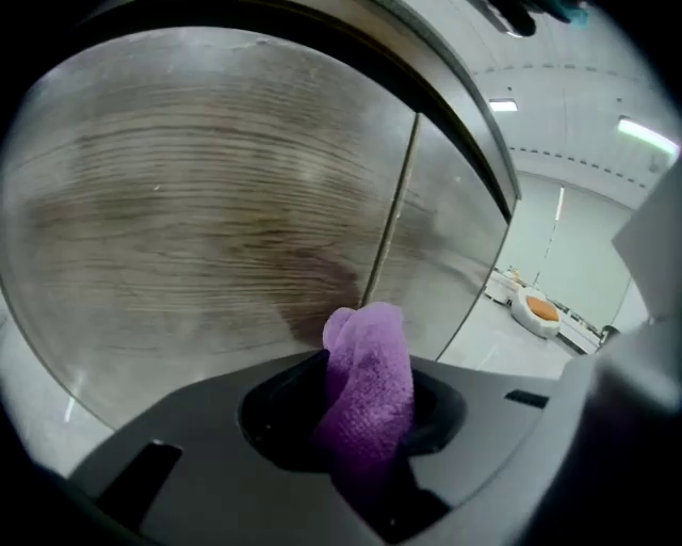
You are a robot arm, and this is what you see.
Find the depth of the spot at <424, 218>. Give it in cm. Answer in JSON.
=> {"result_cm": 11.8}
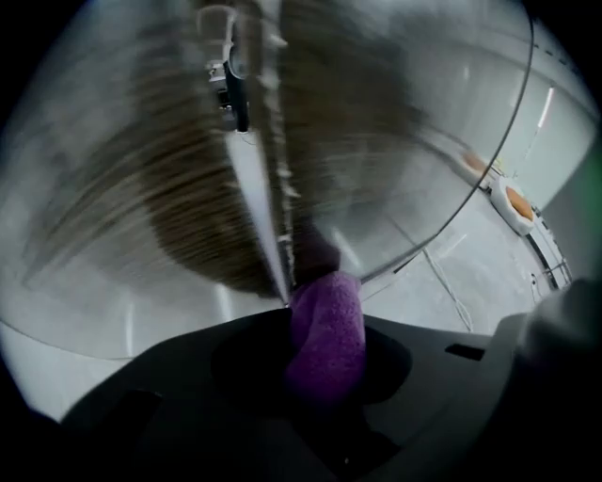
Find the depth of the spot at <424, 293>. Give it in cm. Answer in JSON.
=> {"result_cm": 40.0}
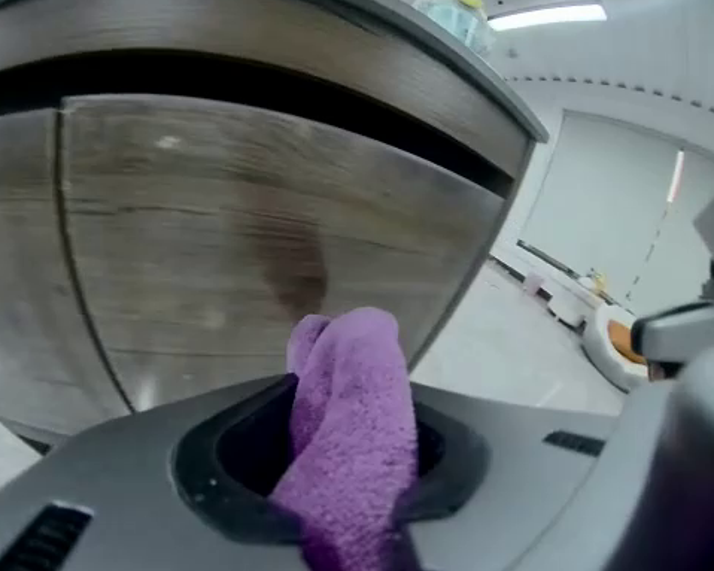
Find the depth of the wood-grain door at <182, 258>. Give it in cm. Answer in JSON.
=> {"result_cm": 12.0}
